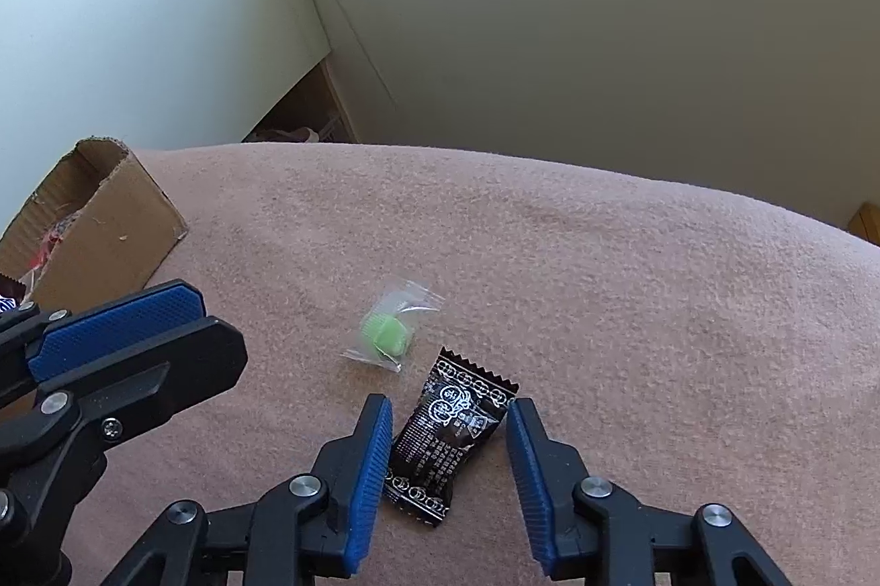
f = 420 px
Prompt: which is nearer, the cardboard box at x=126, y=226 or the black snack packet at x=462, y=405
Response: black snack packet

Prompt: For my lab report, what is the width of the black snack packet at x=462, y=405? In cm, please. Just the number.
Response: 2.2

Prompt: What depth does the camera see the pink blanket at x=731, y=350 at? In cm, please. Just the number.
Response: 11.9

